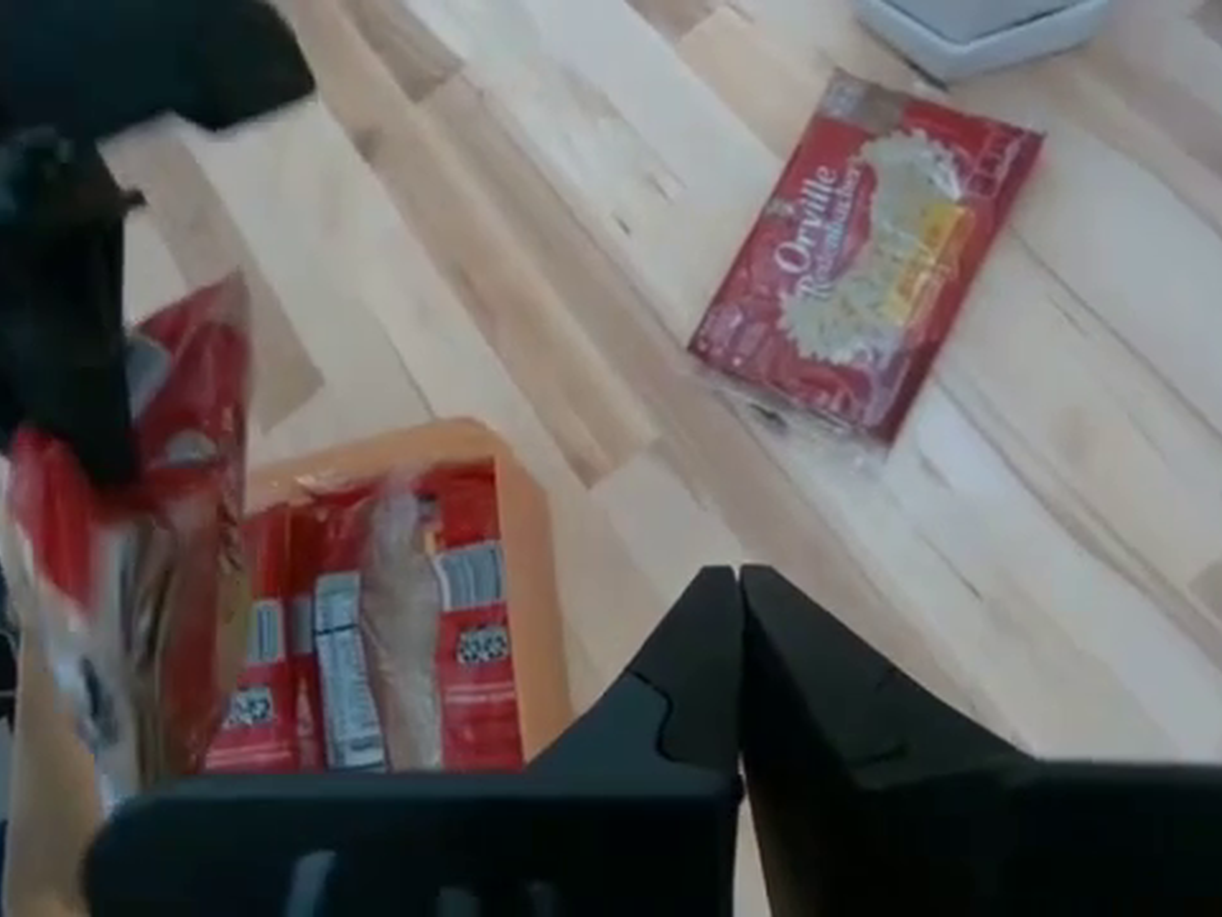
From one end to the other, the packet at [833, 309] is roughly 6.5 inches.
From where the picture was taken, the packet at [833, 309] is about 14.7 inches away.
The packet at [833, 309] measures 4.0 inches across.
